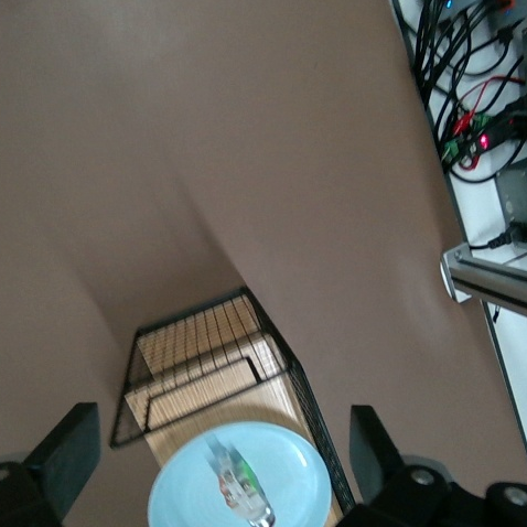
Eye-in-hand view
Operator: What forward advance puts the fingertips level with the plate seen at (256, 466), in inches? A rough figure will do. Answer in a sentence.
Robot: The forward distance from the fingertips along the tool axis to the plate seen at (256, 466) is 10 inches.
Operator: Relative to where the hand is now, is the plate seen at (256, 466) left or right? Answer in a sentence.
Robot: The side of the gripper that the plate seen at (256, 466) is on is the right.
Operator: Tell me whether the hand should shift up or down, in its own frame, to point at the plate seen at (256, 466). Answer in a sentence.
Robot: To aim directly at the plate seen at (256, 466), the end effector must shift, in its own frame, down.
